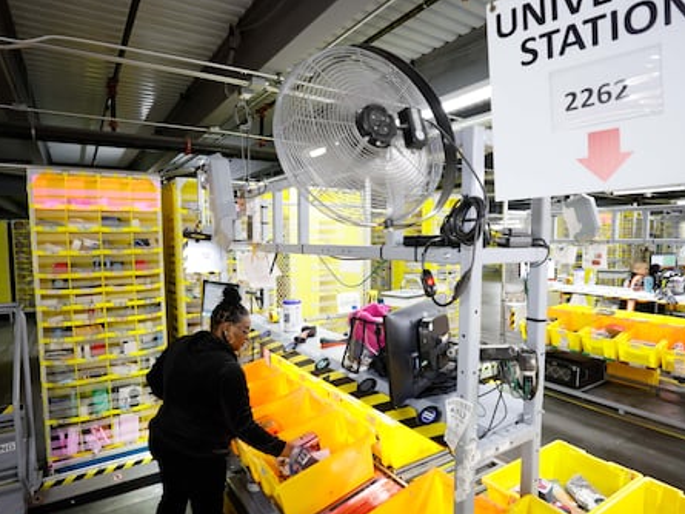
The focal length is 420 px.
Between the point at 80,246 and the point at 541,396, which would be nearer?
the point at 541,396

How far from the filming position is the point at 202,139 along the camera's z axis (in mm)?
5171

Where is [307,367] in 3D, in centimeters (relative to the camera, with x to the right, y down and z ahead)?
(-23, 74, 279)

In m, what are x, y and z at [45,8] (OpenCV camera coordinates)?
(-1.86, -1.56, 2.73)

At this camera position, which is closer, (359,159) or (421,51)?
(359,159)

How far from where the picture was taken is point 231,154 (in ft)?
17.6

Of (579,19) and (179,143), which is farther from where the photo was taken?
(179,143)

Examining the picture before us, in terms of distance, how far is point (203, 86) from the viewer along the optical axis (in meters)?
3.99

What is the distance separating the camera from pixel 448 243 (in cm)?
130

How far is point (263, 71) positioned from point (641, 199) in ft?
41.2

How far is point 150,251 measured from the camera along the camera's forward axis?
439 cm

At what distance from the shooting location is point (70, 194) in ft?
13.0

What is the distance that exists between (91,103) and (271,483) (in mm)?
4578

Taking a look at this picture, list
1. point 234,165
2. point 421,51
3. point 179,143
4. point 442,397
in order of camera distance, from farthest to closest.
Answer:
point 234,165
point 179,143
point 421,51
point 442,397

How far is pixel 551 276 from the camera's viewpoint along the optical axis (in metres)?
5.91

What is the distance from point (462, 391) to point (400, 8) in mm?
2690

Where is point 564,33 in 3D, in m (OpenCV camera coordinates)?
(0.59, -0.59, 1.11)

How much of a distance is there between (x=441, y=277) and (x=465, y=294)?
496 centimetres

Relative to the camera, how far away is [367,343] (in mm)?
2482

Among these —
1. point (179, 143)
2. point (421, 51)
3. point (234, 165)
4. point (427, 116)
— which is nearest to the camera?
point (427, 116)

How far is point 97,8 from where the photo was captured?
2.75 meters

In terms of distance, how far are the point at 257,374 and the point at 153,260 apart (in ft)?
6.40

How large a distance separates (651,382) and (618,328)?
2.69 ft
